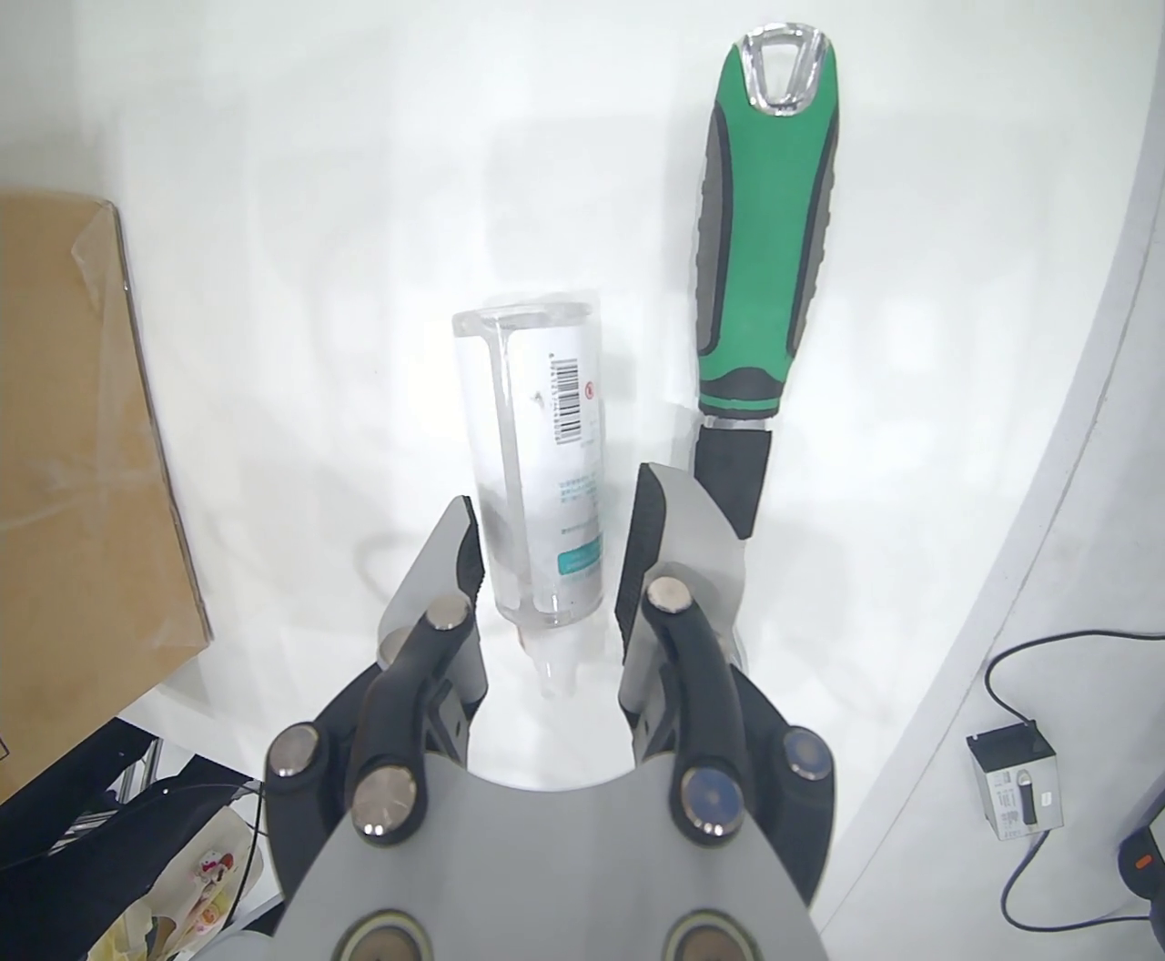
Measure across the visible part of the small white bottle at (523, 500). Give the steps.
True size ≈ 2.8 cm
Opposite edges: (479, 506), (600, 490)
Apparent size = sqrt((600 - 479)^2 + (506 - 490)^2) = 122 px
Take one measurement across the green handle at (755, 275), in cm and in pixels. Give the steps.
True size ≈ 7.1 cm
Opposite edges: (739, 419), (776, 102)
Apparent size = sqrt((776 - 739)^2 + (419 - 102)^2) = 319 px
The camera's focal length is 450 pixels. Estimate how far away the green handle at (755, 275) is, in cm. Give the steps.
Distance from the camera = focal length * true size / apparent size = 450 * 7.1 / 319 = 10.0 cm
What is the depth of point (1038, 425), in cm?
11.7
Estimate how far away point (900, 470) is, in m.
0.13
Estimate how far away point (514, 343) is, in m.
0.08
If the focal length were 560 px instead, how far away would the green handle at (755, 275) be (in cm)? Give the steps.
Distance from the camera = focal length * true size / apparent size = 560 * 7.1 / 319 = 12.5 cm
